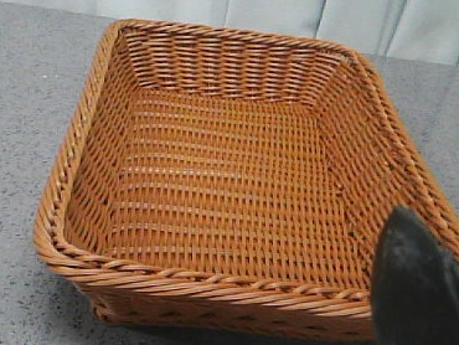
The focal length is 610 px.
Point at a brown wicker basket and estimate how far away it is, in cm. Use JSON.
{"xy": [230, 166], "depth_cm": 48.4}
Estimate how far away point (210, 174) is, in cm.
47.2
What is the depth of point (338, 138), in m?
0.518
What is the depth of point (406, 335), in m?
0.093
